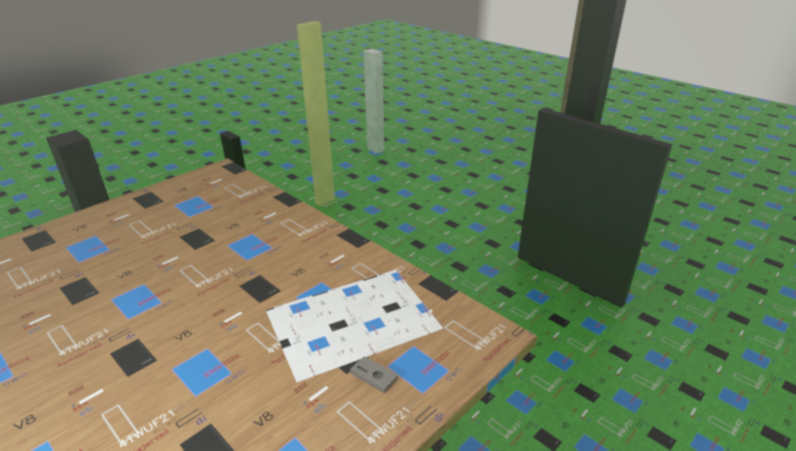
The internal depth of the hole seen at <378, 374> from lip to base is 0.4 in.
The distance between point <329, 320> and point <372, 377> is 7.1 in.
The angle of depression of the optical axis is 33 degrees.
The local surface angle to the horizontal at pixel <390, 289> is 0 degrees.
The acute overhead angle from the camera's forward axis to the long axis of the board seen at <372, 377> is 54 degrees.
